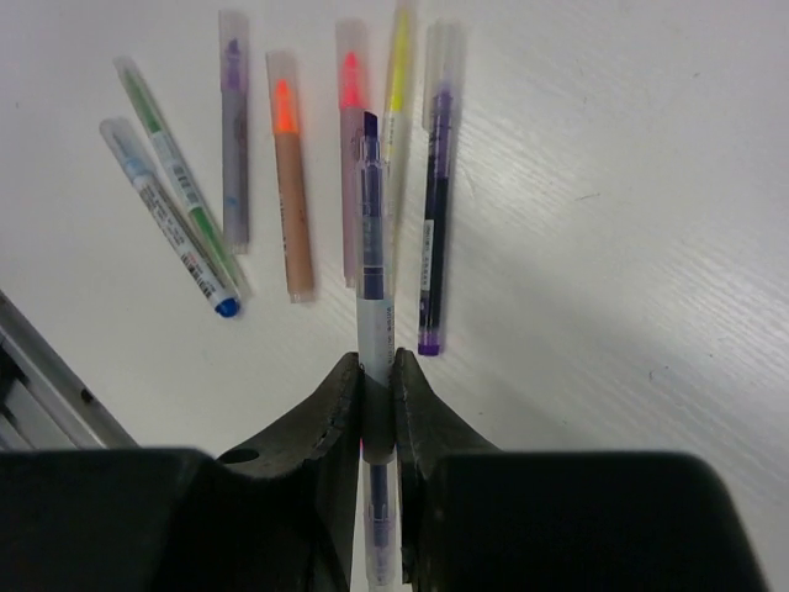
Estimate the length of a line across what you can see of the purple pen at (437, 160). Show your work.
Physical size: about 14.0 cm
Endpoints: (424, 354), (447, 23)
Size in the image = sqrt((447 - 424)^2 + (354 - 23)^2) = 332 px
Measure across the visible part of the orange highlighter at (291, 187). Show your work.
Physical size: about 12.0 cm
Endpoints: (280, 52), (301, 300)
Size in the image = sqrt((301 - 280)^2 + (300 - 52)^2) = 249 px
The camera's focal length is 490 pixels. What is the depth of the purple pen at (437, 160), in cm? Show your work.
Distance from the camera = focal length * physical size / size in the image = 490 * 14.0 / 332 = 20.7 cm
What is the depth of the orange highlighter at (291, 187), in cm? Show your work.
Distance from the camera = focal length * physical size / size in the image = 490 * 12.0 / 249 = 23.6 cm
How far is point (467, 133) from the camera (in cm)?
20.3
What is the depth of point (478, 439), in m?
0.09
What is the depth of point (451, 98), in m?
0.20
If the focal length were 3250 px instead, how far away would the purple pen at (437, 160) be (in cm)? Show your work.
Distance from the camera = focal length * physical size / size in the image = 3250 * 14.0 / 332 = 137.0 cm
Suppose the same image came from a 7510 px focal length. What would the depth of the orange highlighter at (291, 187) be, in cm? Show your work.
Distance from the camera = focal length * physical size / size in the image = 7510 * 12.0 / 249 = 361.9 cm
